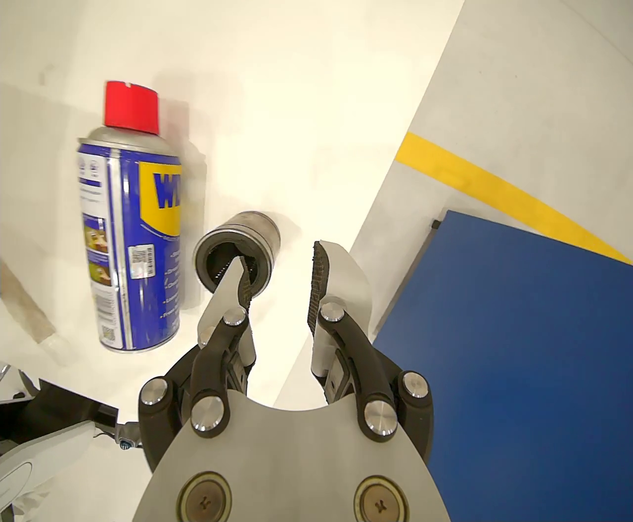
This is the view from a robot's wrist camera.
What distance separates the surface at (x=412, y=262) from the camera? Use a full sentence. -> The distance between the lens and the surface at (x=412, y=262) is 94.0 centimetres.
How far off is the surface at (x=74, y=230) from whoever took this picture? Use a full sentence. -> In camera coordinates, the surface at (x=74, y=230) has a depth of 21.7 centimetres.
Can you tell me which is farther away, the surface at (x=36, y=357) or the surface at (x=346, y=90)? Use a full sentence. -> When the surface at (x=36, y=357) and the surface at (x=346, y=90) are compared by camera distance, the farther is the surface at (x=36, y=357).
What's the depth to the surface at (x=254, y=36)? Use a full sentence. -> In this image, the depth of the surface at (x=254, y=36) is roughly 16.2 centimetres.
Tell me the distance from the viewpoint to the surface at (x=145, y=61). Use a full sentence. -> The surface at (x=145, y=61) appears at a camera distance of 16.9 centimetres.
please estimate depth for the surface at (x=303, y=55)
Use a full sentence. -> Looking through the camera, the surface at (x=303, y=55) is about 16.5 centimetres away.
